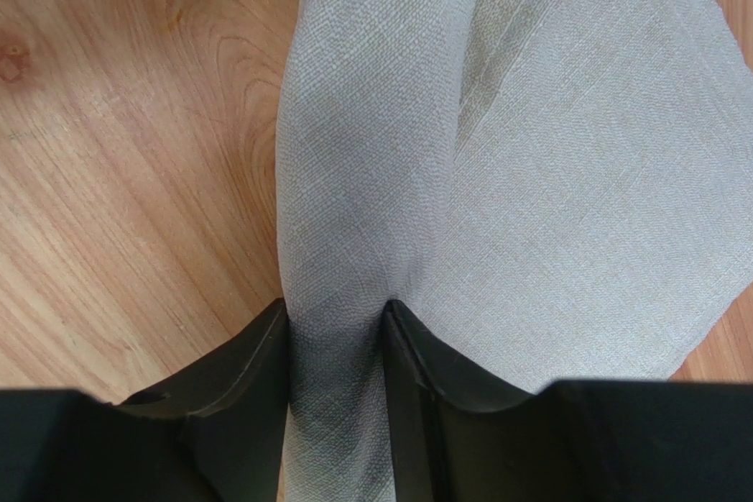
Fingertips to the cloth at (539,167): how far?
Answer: The gap is 91mm.
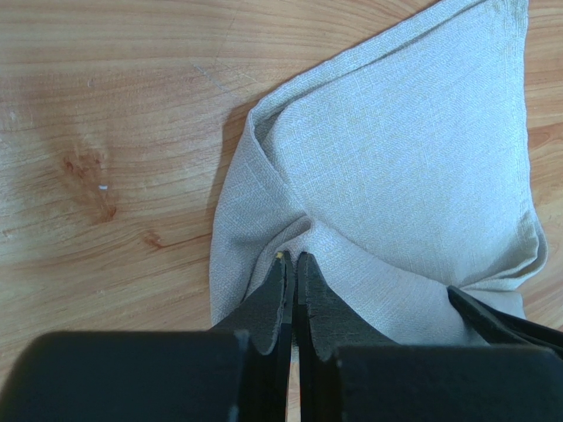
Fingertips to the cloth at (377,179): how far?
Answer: The gap is 67mm.
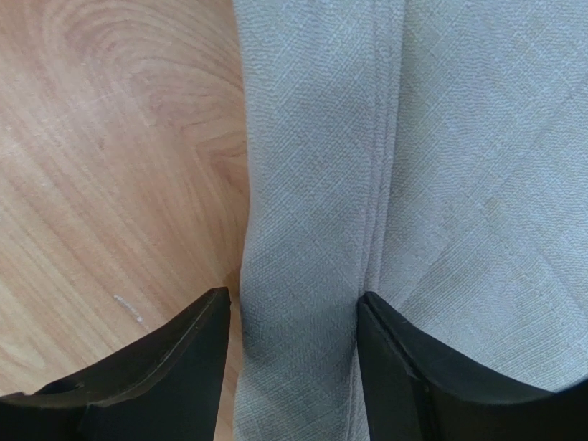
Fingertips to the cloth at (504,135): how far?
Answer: The gap is 88mm.
